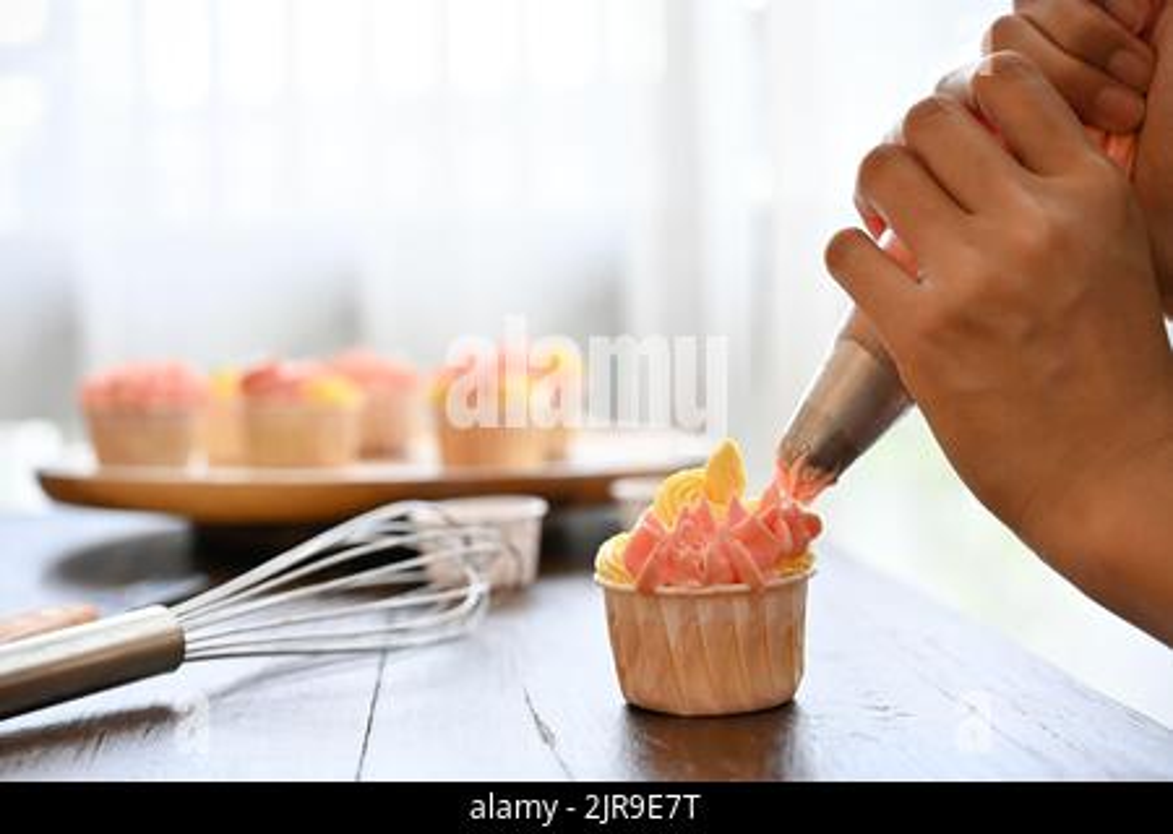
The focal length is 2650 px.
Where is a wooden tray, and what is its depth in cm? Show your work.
Pixel: (361, 483)
Opposite edges: (48, 493), (699, 462)
Apparent span = sqrt((699 - 48)**2 + (493 - 462)**2) = 652 px
Real span ~ 27.7 cm
Distance = focal length * real span / apparent span = 2650 * 27.7 / 652 = 112.6 cm
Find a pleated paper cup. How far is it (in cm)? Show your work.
Pixel: (707, 645)
Opposite edges: (611, 647), (801, 642)
Apparent span = sqrt((801 - 611)**2 + (647 - 642)**2) = 190 px
Real span ~ 5.6 cm
Distance = focal length * real span / apparent span = 2650 * 5.6 / 190 = 78.1 cm
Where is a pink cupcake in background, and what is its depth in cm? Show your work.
Pixel: (144, 413)
Opposite edges: (87, 418), (204, 410)
Apparent span = sqrt((204 - 87)**2 + (418 - 410)**2) = 117 px
Real span ~ 5.4 cm
Distance = focal length * real span / apparent span = 2650 * 5.4 / 117 = 122.3 cm
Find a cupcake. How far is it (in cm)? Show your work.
Pixel: (710, 592)
Opposite edges: (681, 712), (736, 446)
Apparent span = sqrt((736 - 681)**2 + (712 - 446)**2) = 272 px
Real span ~ 8.0 cm
Distance = focal length * real span / apparent span = 2650 * 8.0 / 272 = 77.9 cm
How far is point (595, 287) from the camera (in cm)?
167.3
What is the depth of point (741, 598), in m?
0.774
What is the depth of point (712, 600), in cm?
77.2
